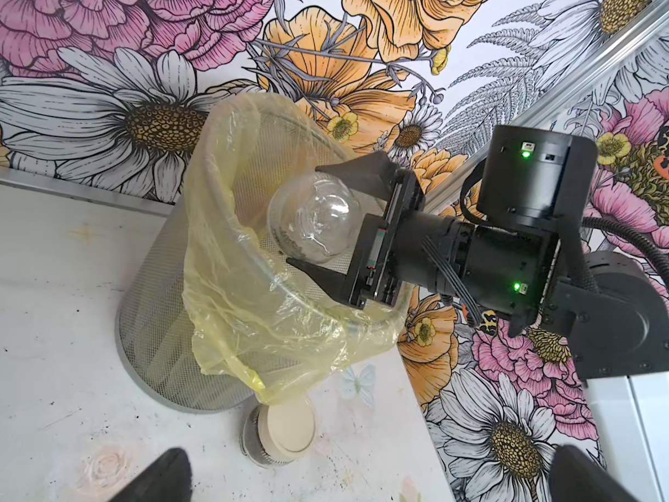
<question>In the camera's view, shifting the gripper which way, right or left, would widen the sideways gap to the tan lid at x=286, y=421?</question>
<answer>Right.</answer>
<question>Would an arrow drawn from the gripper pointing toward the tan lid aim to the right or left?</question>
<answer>Left.</answer>
